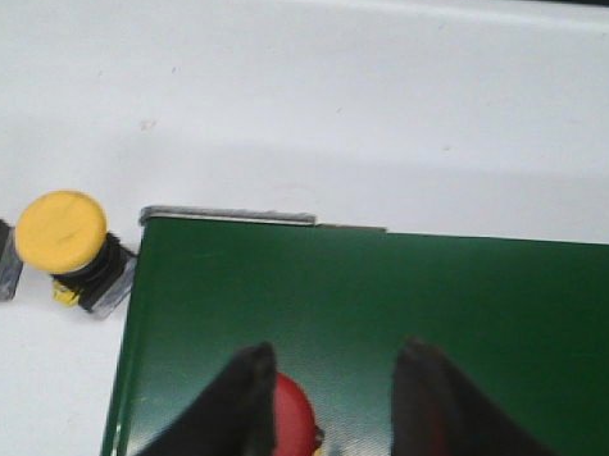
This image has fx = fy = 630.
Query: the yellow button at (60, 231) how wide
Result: Just about 3.6 cm.
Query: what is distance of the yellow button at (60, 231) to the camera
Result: Approximately 27.0 cm.
